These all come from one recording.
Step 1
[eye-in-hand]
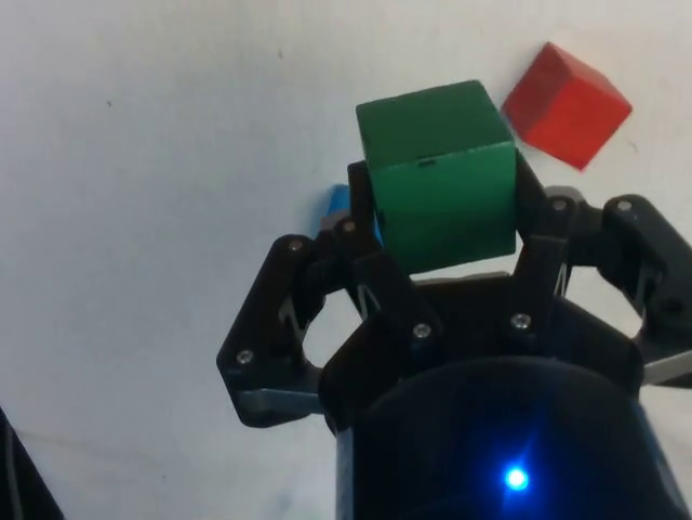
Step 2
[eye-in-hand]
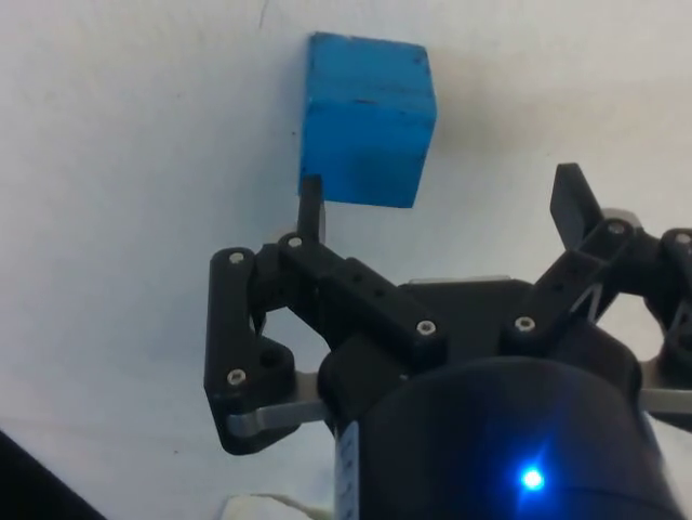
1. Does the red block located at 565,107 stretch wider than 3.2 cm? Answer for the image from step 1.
yep
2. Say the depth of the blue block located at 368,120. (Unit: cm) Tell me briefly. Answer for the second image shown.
The blue block located at 368,120 appears at a camera distance of 24.9 cm.
